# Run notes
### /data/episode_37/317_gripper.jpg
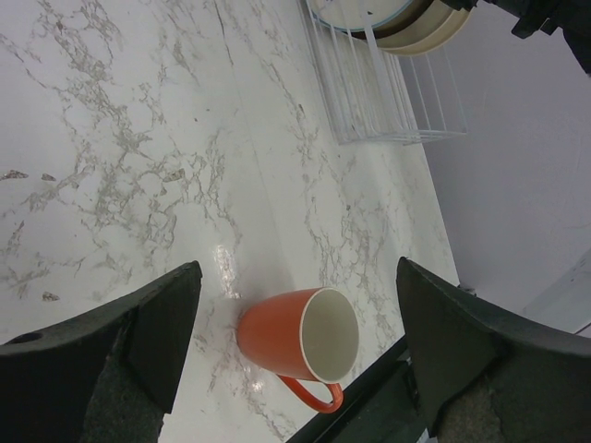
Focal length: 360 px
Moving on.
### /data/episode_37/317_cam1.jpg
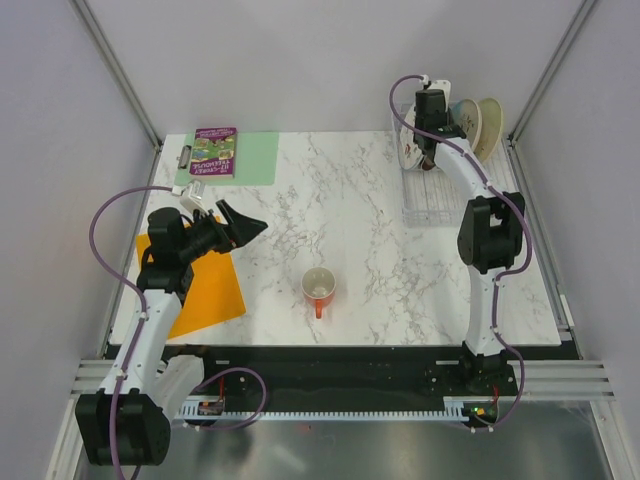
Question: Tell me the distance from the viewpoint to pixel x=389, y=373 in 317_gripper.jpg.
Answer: 0.548 m

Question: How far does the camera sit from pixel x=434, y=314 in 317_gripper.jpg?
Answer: 0.105 m

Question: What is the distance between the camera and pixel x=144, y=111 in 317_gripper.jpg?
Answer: 0.341 m

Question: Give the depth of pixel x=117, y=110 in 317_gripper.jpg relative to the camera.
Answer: 0.323 m

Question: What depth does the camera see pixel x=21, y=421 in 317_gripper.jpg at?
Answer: 0.059 m

